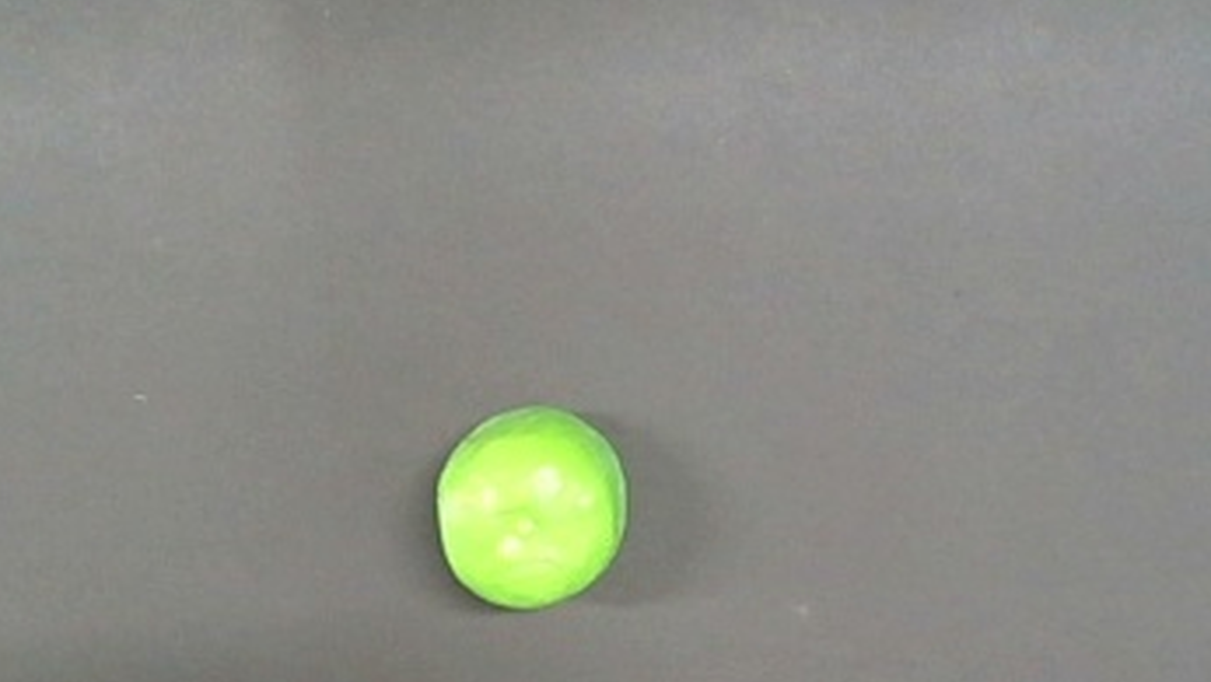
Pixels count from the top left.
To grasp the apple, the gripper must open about 2.8 inches.
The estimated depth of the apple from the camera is 20.1 inches.
